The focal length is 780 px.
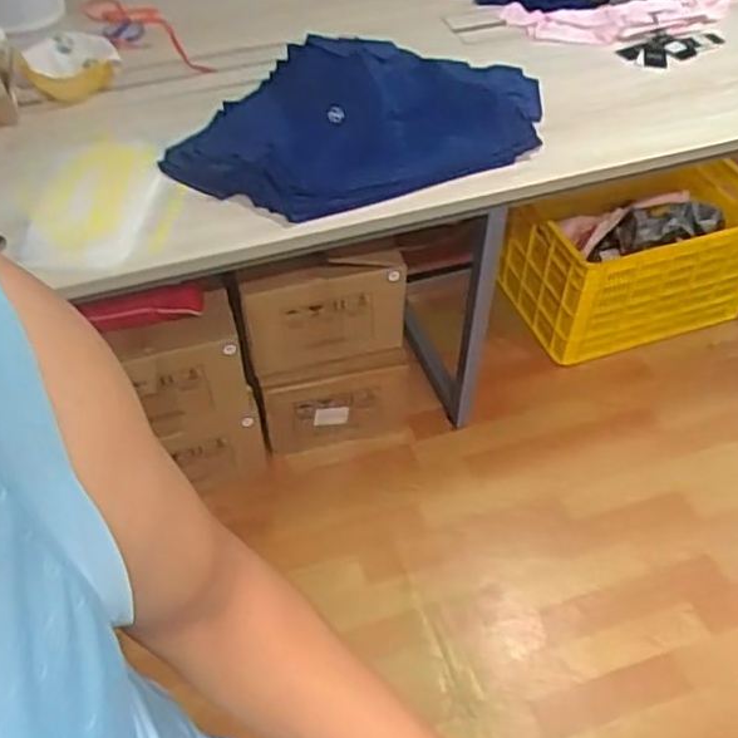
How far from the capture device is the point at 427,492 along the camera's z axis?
1.826m

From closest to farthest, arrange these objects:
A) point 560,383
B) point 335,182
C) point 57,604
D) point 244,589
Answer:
point 57,604
point 244,589
point 335,182
point 560,383

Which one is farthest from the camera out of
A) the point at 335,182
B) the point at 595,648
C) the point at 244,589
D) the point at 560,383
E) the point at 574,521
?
the point at 560,383

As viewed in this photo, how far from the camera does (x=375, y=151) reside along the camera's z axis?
1420 millimetres

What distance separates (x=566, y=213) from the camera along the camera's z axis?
2135 millimetres

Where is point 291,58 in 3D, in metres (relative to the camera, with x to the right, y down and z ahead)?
(-0.157, -0.630, 1.590)

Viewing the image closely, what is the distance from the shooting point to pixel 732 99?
158.6 cm

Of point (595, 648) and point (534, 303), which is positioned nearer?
point (595, 648)

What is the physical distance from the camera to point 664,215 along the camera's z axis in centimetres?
202.2

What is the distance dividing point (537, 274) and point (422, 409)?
0.480m

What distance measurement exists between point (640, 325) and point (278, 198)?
116.2 cm

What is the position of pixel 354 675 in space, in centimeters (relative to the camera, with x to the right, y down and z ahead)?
(-0.9, 18.4, 46.8)

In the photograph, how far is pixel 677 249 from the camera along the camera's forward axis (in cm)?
185.2

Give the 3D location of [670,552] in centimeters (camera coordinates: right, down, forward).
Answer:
(66.4, 40.4, 172.3)

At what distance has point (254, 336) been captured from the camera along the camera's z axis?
1.625 m

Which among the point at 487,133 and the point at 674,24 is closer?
the point at 487,133

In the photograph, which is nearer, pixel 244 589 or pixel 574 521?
pixel 244 589

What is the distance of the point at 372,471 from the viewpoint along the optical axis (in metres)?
1.862

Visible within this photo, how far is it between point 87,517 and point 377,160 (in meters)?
1.237

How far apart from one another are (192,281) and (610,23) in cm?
108.7

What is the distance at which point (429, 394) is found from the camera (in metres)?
1.943

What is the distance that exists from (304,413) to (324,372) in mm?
119

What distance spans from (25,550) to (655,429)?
1.919 meters
